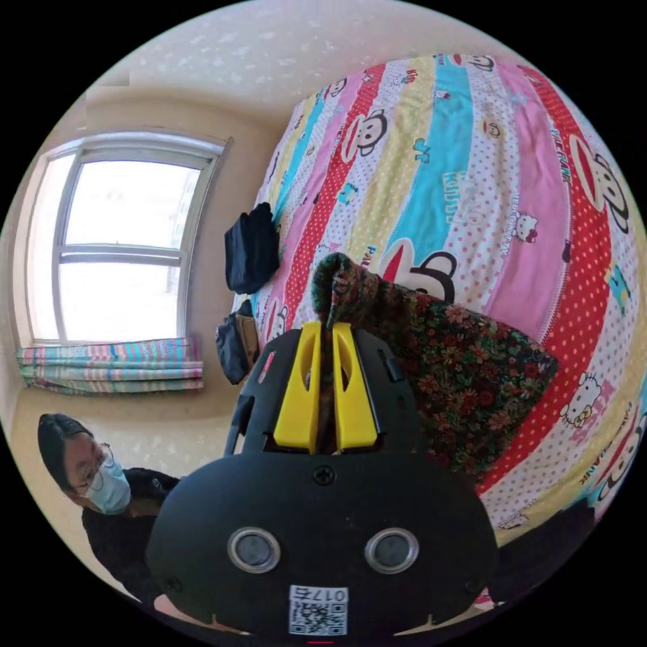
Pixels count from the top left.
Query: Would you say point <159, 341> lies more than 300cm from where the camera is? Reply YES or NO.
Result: NO
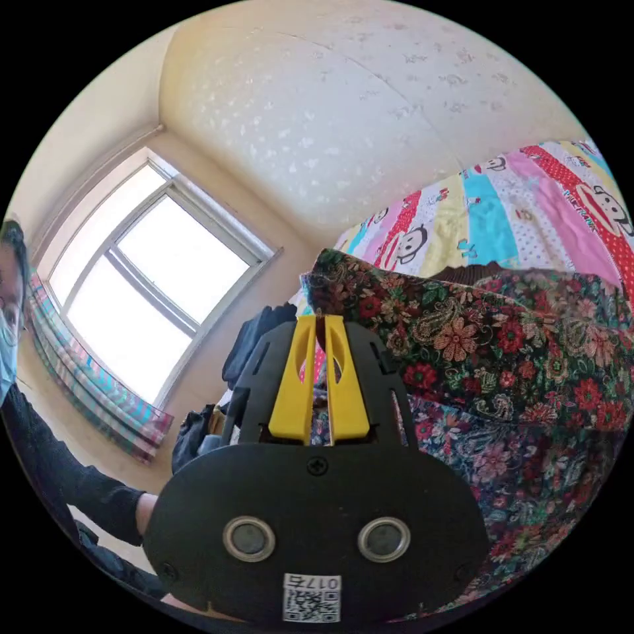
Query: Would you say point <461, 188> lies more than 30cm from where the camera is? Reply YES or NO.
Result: YES
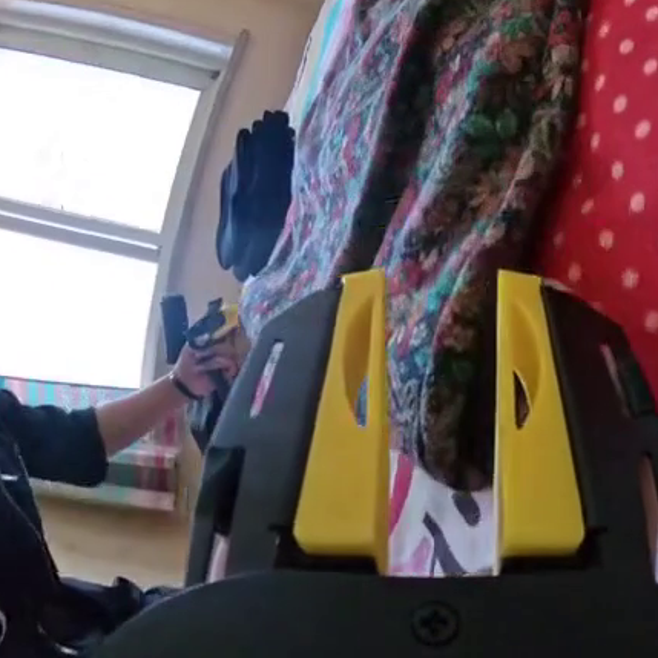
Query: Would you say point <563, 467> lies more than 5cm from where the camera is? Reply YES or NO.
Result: YES
